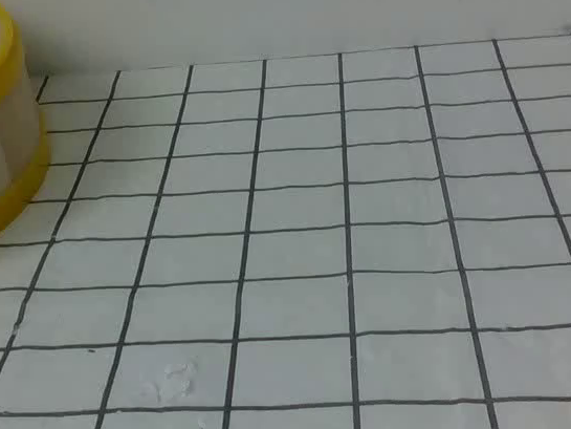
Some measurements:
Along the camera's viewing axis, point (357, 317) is 0.379 metres out.
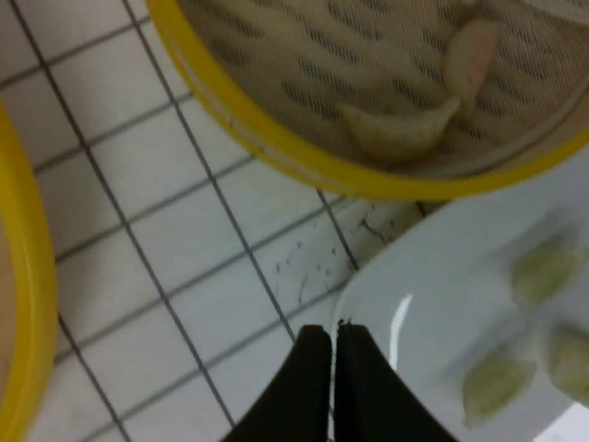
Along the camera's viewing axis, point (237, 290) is 0.285 metres out.
